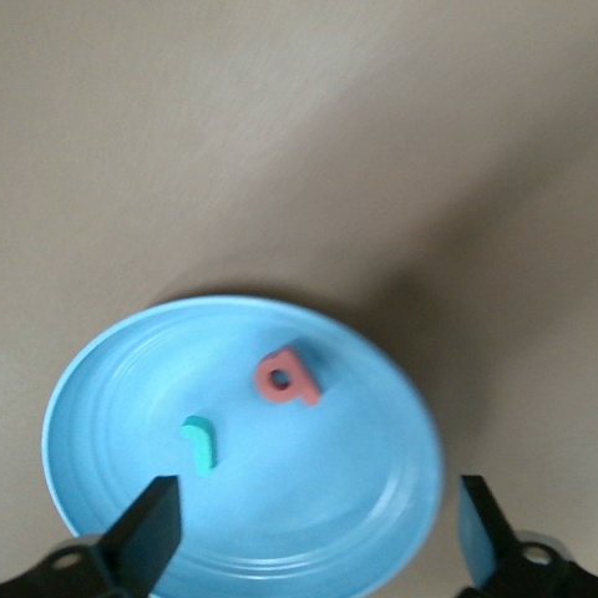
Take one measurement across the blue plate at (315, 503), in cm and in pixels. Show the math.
Actual span ≈ 18.8 cm
Edges: (42, 446), (439, 446)
Span in the image = 439 - 42 = 397 px
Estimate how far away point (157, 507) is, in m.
0.13
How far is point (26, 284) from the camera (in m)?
0.23
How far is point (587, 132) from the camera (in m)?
0.20
